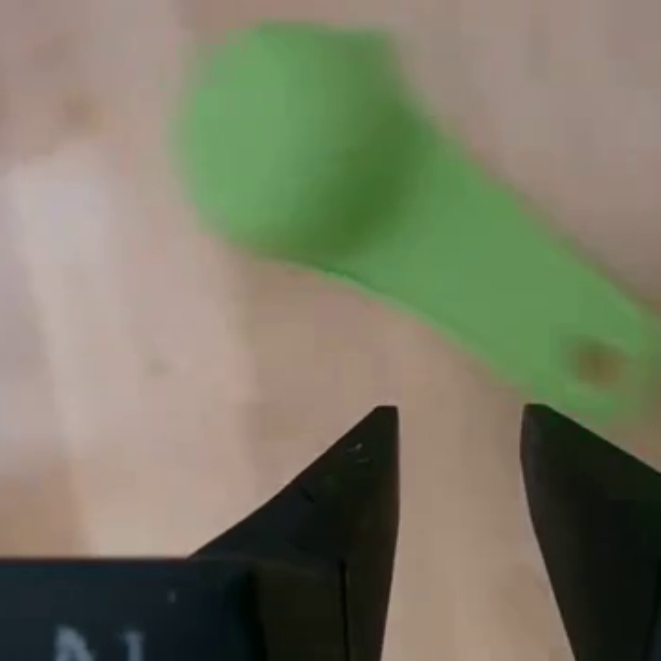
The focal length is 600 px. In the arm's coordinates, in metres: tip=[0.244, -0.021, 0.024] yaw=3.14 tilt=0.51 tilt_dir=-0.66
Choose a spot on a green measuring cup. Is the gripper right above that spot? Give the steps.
Green measuring cup: at (358, 177)
Going straight down, the gripper lands at: (512, 409)
Gap right in the image ≈ -0.033 m
Gap up in the image ≈ 0.055 m
Image right, in the arm's axes = (cos(yaw), sin(yaw)) = (cos(3.14), sin(3.14)) = (-1.000, 0.002)
Image up, in the arm's axes = (-sin(yaw), cos(yaw)) = (-0.002, -1.000)
Move = gap right · image right + gap up · image up = -0.033 · (-1.000, 0.002) + 0.055 · (-0.002, -1.000) = (0.033, -0.055) m
Goal = tip + move = (0.244, -0.021) + (0.033, -0.055) = (0.277, -0.076) m
Length of the move = √(0.033² + (-0.055)²) = 0.064 m
Lined up (within 0.02 m)? 0.064 ≥ 0.02, so no
